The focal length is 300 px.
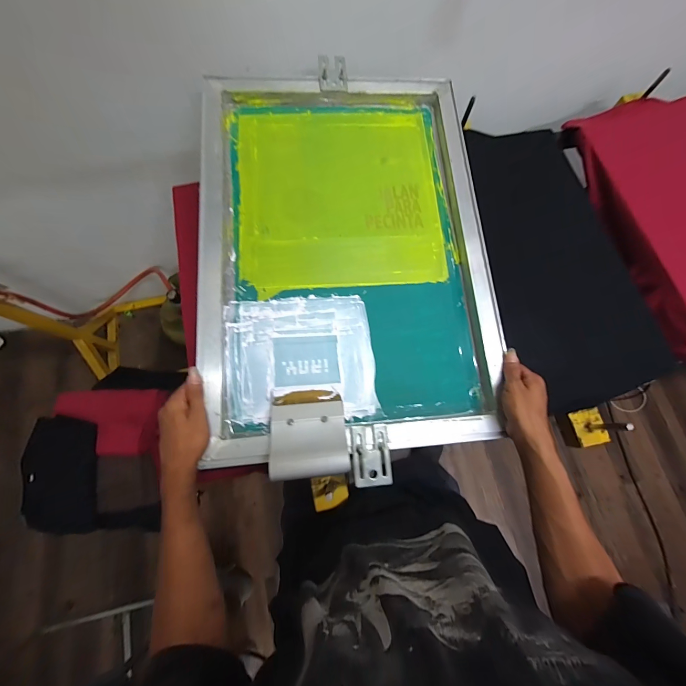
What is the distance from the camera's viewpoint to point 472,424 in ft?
1.457

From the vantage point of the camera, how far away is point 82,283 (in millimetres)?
1382

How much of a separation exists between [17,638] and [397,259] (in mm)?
1840

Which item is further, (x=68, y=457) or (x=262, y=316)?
(x=68, y=457)

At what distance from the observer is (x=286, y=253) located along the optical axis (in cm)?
50.9

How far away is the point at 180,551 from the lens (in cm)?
32.9

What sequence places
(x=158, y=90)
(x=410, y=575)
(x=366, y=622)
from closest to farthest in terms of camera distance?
1. (x=366, y=622)
2. (x=410, y=575)
3. (x=158, y=90)

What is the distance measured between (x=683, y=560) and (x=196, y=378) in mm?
2012

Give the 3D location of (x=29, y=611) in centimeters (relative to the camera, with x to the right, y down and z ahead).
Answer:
(-114.6, 97.8, 110.0)

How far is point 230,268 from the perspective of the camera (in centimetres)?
49.4

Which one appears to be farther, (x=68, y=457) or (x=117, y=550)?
(x=117, y=550)

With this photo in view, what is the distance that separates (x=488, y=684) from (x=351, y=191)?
1.982 feet

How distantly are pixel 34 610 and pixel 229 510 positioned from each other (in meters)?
0.748

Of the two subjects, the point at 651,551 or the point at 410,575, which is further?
the point at 651,551

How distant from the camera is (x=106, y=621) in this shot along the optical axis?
1135mm

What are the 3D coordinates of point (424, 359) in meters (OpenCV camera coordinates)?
(0.132, 0.026, 0.490)

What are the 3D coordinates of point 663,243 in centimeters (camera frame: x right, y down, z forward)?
(110.5, -34.2, 103.9)

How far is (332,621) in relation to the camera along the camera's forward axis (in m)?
0.255

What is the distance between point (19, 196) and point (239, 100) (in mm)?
1177

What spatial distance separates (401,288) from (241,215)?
0.303 metres

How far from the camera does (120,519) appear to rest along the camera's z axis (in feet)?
2.281

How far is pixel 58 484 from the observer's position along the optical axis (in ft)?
2.161

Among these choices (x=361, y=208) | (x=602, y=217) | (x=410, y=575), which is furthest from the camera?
(x=602, y=217)
